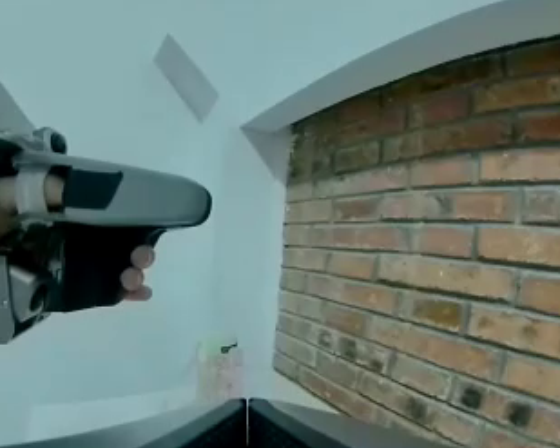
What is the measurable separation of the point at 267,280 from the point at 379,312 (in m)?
0.328

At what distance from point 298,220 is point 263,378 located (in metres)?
0.433

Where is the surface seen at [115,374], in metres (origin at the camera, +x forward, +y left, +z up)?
(0.469, 0.357, -0.321)

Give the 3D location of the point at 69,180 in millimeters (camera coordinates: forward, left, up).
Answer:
(115, 104, 25)

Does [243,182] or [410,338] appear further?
[243,182]

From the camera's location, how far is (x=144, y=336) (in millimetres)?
526

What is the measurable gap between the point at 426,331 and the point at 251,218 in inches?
18.99

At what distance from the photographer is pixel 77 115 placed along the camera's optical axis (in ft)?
1.955

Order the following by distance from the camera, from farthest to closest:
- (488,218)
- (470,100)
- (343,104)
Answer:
(343,104)
(470,100)
(488,218)

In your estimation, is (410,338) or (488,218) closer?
(488,218)

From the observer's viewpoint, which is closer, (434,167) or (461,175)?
(461,175)

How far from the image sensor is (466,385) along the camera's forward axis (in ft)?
1.122

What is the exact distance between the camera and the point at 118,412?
15.86 inches

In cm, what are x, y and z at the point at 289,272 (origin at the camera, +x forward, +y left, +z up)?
(72.0, -2.5, -13.0)

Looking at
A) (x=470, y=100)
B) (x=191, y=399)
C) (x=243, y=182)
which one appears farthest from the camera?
(x=243, y=182)

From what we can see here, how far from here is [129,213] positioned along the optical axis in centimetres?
13.0

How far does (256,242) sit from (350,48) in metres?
0.487

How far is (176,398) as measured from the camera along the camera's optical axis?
49.7 centimetres

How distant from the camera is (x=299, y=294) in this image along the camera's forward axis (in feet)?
2.214

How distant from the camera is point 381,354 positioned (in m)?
0.471

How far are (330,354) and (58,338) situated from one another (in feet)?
1.946

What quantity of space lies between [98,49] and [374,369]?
106.0 cm

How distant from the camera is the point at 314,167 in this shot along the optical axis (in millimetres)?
692
